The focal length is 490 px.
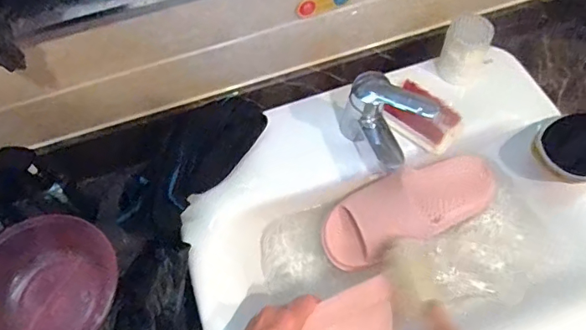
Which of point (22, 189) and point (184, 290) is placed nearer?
point (184, 290)

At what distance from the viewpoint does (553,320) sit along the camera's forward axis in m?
0.55

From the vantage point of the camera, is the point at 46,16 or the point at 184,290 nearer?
the point at 46,16

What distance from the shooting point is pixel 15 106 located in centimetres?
58.4

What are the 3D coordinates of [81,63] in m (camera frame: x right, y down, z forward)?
(-0.239, -0.115, 0.554)

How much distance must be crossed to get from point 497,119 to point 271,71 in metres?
0.30

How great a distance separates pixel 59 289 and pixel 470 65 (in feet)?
2.02

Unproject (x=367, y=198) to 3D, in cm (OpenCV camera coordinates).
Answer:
(9.4, 4.3, 61.6)

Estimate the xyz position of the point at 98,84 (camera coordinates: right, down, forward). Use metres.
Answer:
(-0.236, -0.098, 0.593)

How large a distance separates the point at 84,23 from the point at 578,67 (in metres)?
0.70

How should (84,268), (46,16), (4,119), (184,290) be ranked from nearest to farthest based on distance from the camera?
(46,16), (184,290), (4,119), (84,268)

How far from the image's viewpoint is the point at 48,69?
1.796ft

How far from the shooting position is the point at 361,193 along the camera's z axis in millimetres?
622

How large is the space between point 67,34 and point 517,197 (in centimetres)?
57.6

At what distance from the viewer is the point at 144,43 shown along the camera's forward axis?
0.56m

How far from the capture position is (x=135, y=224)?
0.59m

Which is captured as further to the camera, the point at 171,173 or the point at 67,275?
the point at 67,275

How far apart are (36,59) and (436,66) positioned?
1.613 ft

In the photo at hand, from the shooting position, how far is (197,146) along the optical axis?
576 millimetres

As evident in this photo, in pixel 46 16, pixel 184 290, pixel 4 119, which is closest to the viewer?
pixel 46 16

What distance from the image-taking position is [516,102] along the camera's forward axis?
2.078 feet

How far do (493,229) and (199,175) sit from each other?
38.6 cm

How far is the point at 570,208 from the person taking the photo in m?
0.61
